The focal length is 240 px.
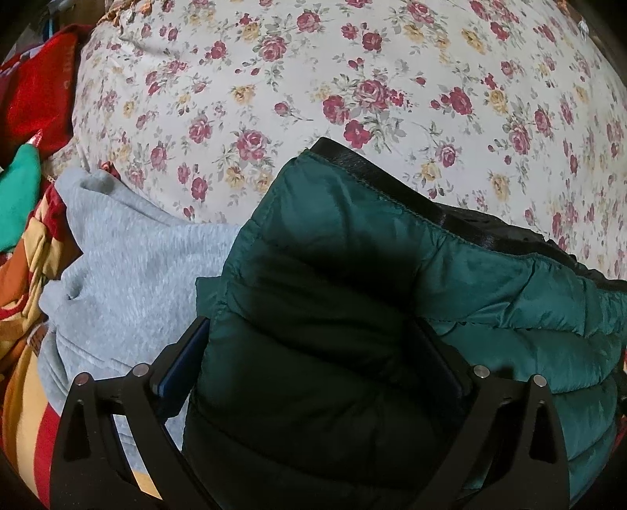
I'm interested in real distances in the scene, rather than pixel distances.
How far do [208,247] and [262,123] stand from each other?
116mm

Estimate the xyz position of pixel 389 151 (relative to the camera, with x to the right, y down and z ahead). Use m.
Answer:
(0.062, -0.083, 0.170)

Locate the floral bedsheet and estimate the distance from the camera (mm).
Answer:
(313, 79), 169 mm

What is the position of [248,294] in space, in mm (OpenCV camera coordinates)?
(-26, 16, 98)

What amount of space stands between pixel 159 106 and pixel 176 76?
0.04 meters

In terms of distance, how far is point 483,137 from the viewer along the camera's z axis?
0.15 metres

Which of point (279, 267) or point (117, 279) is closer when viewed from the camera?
point (279, 267)

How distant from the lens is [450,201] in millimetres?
171

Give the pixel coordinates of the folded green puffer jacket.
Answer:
[352,251]

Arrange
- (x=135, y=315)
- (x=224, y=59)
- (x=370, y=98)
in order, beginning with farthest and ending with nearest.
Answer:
(x=224, y=59)
(x=370, y=98)
(x=135, y=315)

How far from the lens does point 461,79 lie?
0.447ft

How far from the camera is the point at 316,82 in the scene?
0.554 feet

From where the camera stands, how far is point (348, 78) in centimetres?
16.2

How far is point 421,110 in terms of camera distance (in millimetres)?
155

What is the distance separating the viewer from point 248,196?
196 millimetres

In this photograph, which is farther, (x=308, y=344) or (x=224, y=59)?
(x=224, y=59)

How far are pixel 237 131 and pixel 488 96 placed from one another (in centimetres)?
23.3

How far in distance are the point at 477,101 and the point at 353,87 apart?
114 millimetres

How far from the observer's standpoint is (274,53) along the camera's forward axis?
169mm
